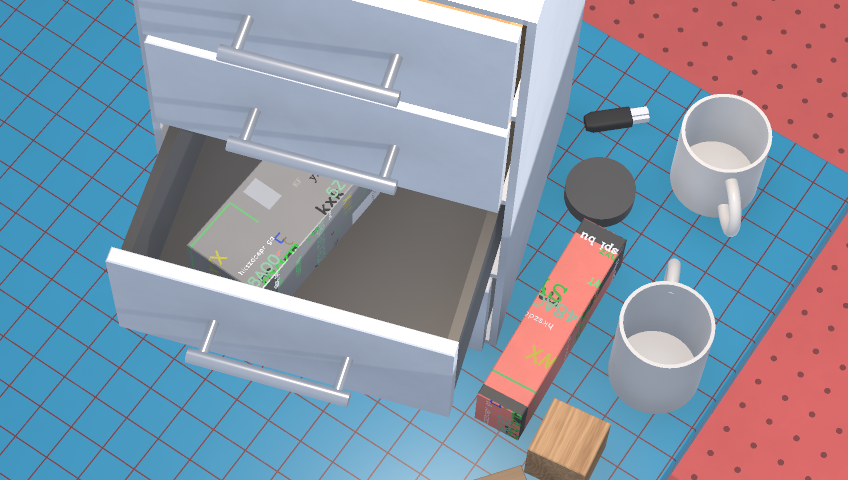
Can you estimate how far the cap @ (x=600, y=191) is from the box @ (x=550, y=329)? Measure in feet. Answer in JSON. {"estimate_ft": 0.5}
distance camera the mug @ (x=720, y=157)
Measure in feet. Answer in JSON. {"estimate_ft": 6.4}
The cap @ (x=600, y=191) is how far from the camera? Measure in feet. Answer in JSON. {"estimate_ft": 6.3}
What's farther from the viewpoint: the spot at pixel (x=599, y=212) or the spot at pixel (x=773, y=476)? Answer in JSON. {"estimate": "spot at pixel (x=773, y=476)"}
